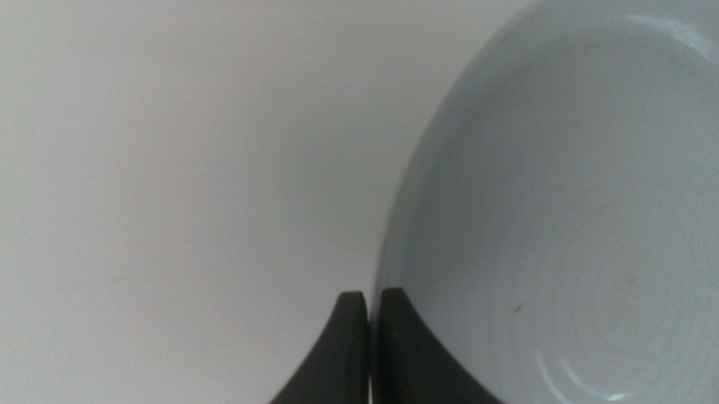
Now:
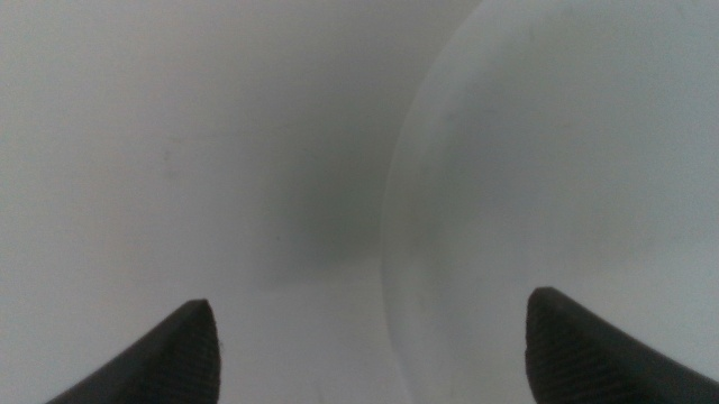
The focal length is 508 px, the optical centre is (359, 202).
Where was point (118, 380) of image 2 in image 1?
on the gripper
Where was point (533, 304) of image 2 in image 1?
on the gripper
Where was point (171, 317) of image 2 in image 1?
on the gripper
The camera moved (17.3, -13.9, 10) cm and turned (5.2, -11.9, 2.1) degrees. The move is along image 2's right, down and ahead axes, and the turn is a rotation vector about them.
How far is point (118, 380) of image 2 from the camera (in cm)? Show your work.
Match in image 1: it moves with the camera, so can't triangulate
Depth by eye ≈ 8.2 cm
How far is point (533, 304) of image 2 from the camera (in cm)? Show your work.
Match in image 1: it moves with the camera, so can't triangulate
Depth by eye ≈ 11.4 cm
